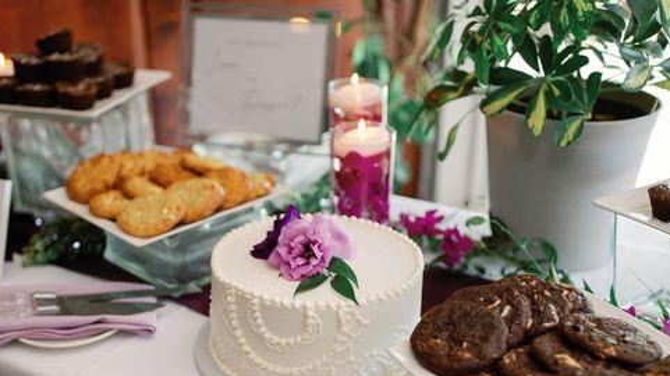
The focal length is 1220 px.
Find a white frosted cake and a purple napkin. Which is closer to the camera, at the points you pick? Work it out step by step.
White frosted cake: at (314, 318), depth ≈ 119.0 cm
Purple napkin: at (48, 323), depth ≈ 134.4 cm
Depths: 119.0 < 134.4
Answer: white frosted cake
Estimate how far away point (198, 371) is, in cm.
130.4
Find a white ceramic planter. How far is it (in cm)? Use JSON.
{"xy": [563, 181], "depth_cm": 141.0}
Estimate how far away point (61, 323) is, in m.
1.347
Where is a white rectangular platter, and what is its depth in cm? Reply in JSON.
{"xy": [133, 240], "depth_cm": 139.3}
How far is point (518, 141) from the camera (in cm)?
141.0
